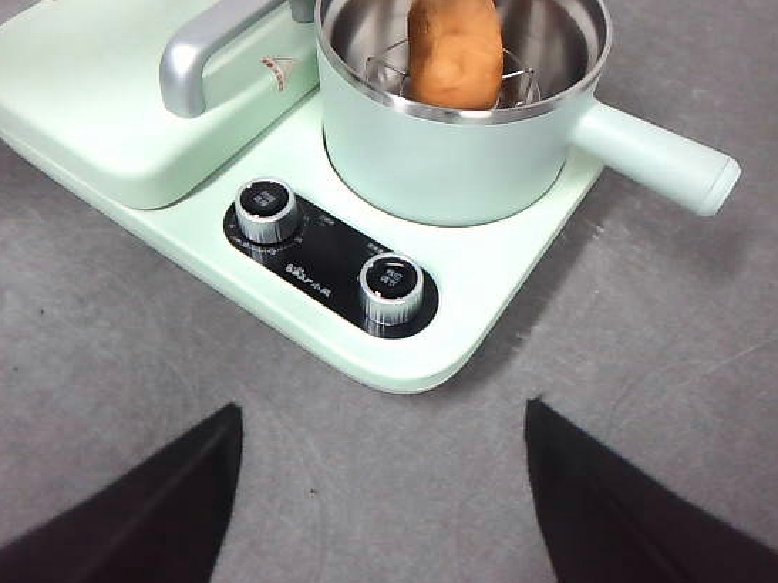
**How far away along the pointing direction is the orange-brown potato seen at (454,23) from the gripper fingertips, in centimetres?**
25.9

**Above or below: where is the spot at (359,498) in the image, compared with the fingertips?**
Below

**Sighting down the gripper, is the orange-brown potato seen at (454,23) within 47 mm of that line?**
No

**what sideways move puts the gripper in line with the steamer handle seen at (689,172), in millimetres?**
right by 149

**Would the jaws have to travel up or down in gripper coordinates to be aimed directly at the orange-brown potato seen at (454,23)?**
up

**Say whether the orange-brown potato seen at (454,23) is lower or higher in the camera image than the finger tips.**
Higher

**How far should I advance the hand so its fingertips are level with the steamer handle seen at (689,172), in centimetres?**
20.6

